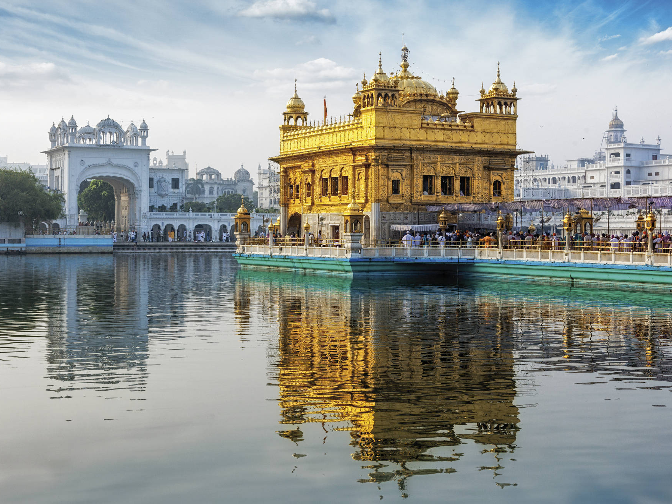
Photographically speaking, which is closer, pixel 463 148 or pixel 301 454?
pixel 301 454

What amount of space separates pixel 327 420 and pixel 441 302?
15.3 metres

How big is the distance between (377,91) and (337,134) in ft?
11.9

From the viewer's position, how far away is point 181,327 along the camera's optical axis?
1910cm

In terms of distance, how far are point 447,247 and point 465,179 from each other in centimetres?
776

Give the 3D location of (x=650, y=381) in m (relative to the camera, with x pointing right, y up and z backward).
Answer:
(4.40, -1.82, -12.16)

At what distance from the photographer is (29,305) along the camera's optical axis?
24.2m

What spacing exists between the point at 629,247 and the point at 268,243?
19.1 metres

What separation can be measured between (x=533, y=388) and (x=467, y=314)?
9661 millimetres

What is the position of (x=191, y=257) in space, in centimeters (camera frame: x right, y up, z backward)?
(-988, -39, -5945)

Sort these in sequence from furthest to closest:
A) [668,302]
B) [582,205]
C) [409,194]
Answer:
[409,194] → [582,205] → [668,302]

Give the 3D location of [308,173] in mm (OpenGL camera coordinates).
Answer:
(-1367, 3949, -43814)

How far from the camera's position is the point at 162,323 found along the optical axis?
1979 centimetres

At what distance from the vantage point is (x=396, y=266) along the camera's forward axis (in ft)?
112

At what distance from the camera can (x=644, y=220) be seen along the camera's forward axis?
37.2 m

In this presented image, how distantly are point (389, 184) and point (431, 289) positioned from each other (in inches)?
414

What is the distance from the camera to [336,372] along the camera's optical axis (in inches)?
514

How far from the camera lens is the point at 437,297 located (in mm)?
26418

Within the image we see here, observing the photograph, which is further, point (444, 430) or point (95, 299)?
point (95, 299)

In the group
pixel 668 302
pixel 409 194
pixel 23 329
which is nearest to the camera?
pixel 23 329

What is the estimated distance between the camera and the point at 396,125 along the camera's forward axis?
39.1 metres

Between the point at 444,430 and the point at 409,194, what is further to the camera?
the point at 409,194

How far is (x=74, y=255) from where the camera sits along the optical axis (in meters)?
63.2
